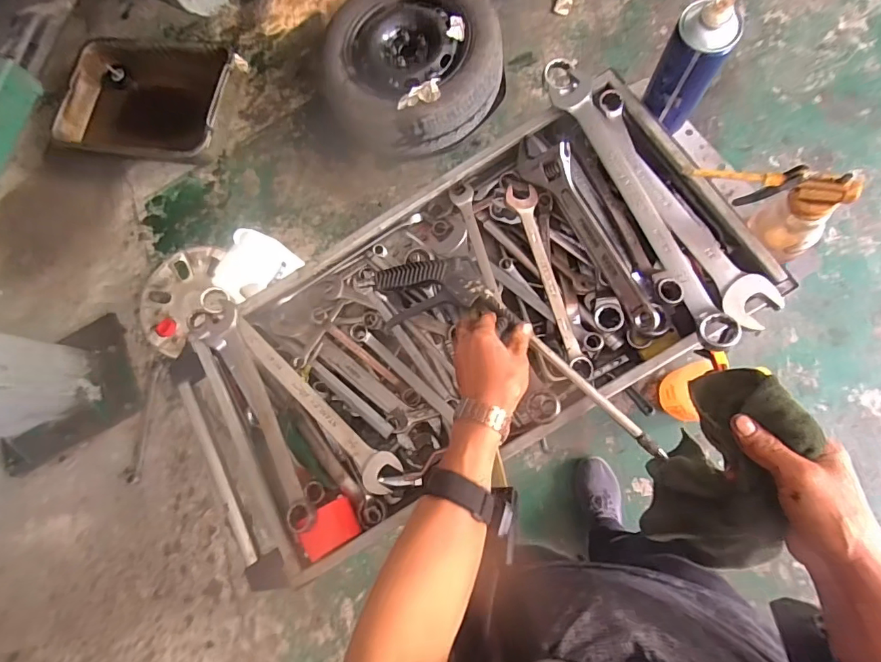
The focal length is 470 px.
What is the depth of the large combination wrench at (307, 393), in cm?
58.9
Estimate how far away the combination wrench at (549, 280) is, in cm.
57.7
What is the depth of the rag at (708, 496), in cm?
42.5
